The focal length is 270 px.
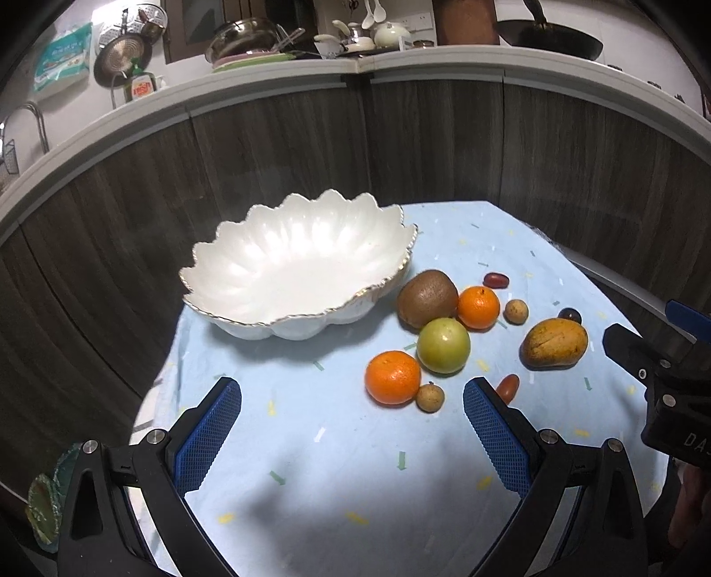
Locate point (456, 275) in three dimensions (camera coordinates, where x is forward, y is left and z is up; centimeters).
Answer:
(33.2, -13.3, 3.4)

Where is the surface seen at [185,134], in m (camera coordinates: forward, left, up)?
(0.367, 0.312, 0.314)

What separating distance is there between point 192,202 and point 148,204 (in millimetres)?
94

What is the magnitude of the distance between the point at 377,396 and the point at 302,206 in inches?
12.81

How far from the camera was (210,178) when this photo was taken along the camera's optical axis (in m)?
0.449

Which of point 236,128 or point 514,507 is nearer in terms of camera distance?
point 514,507

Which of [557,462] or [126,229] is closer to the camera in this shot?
[557,462]

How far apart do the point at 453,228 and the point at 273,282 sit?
29.9 centimetres

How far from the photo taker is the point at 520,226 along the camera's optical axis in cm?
39.6

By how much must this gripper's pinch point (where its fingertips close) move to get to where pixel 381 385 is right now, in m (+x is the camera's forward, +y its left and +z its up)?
(0.070, -0.022, -0.028)

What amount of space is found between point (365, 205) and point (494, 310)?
0.786 feet

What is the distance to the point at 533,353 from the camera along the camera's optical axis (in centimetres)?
20.6

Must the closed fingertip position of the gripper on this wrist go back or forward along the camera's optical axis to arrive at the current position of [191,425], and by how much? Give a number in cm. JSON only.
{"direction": "back", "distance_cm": 6.1}

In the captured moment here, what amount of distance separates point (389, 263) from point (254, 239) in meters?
0.212

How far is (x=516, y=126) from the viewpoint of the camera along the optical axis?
37.2 centimetres

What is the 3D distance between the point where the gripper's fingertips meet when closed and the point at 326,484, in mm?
106

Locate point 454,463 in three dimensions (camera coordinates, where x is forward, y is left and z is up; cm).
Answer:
(16.6, -7.5, -11.9)

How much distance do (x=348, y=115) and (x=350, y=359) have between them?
2.093ft

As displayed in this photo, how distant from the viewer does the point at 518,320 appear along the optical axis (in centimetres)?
25.0

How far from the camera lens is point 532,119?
339 millimetres

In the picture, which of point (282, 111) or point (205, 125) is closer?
point (205, 125)

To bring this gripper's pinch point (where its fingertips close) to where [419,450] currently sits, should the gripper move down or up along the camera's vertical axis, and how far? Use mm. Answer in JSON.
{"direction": "down", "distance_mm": 77}

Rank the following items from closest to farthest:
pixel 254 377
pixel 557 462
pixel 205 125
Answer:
pixel 557 462 < pixel 254 377 < pixel 205 125

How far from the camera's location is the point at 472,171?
50.7 centimetres

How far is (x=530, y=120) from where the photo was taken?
1.126ft

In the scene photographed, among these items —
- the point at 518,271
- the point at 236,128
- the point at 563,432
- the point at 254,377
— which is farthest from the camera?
the point at 236,128

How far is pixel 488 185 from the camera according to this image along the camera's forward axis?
50.1 cm
